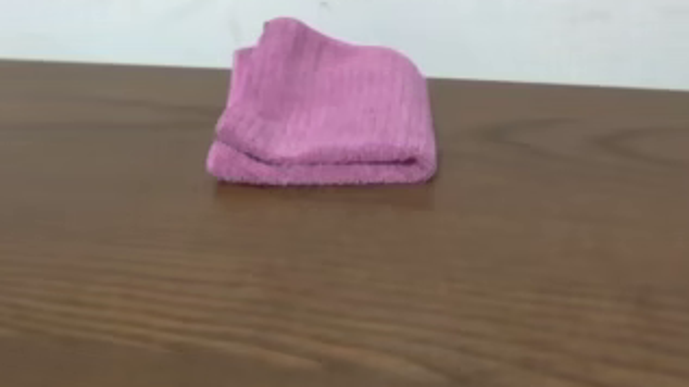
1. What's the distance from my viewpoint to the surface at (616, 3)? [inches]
Estimated at 23.5 in.
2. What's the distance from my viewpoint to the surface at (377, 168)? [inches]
Estimated at 18.5 in.
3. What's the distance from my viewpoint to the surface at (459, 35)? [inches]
Estimated at 25.4 in.
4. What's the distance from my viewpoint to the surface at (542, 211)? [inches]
Estimated at 17.2 in.
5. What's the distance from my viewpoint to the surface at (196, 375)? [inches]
Estimated at 13.2 in.
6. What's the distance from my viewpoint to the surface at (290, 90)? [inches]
Estimated at 20.1 in.
